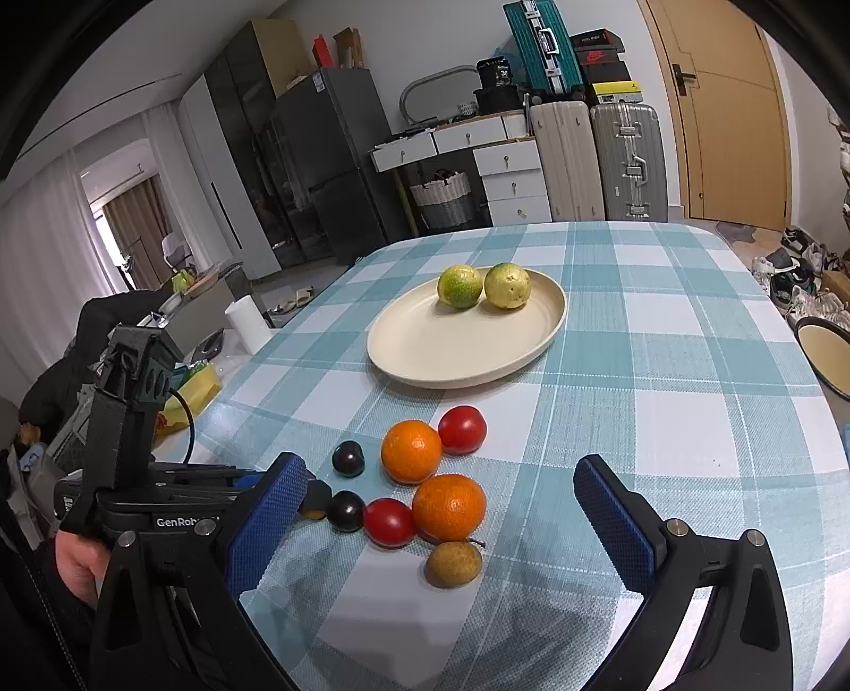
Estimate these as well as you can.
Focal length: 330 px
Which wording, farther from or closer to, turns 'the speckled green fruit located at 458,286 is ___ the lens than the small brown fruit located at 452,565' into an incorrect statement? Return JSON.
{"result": "closer to"}
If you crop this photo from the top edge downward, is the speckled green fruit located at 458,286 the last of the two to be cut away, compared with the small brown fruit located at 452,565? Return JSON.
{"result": "no"}
